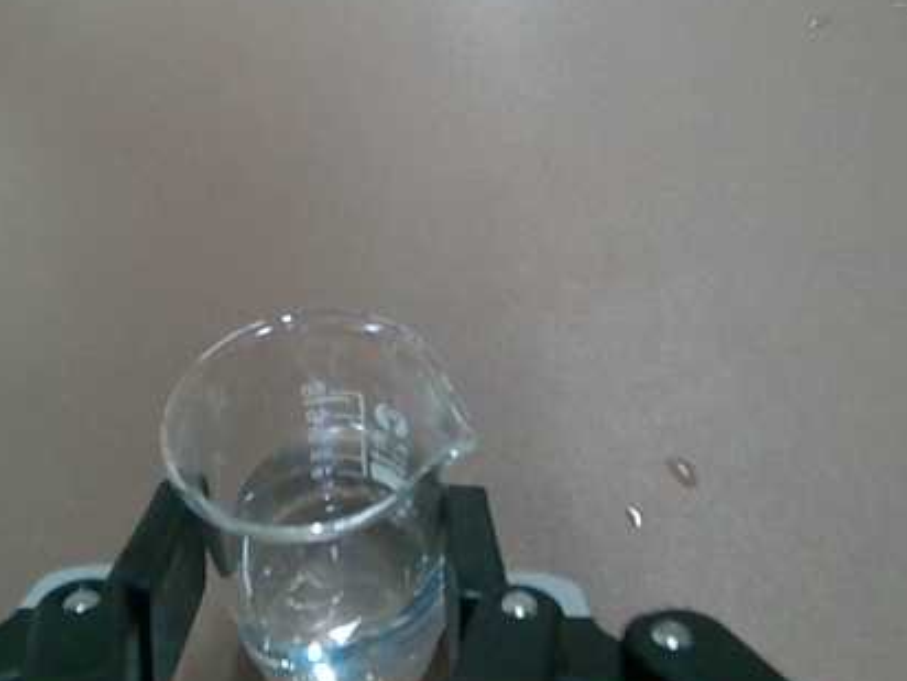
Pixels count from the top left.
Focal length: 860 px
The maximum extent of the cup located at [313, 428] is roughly 8.0 centimeters.
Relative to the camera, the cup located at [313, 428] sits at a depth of 17.7 centimeters.
